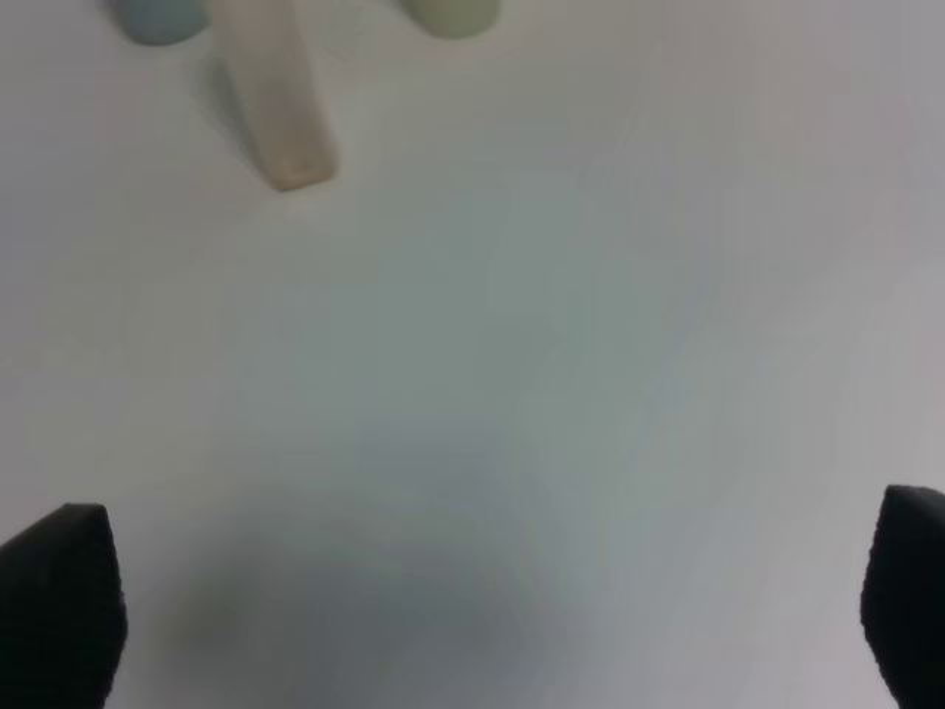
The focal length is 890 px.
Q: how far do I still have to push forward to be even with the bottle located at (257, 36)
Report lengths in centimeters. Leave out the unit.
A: 32.5
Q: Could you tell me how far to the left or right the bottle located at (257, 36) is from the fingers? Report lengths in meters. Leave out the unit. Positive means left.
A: 0.098
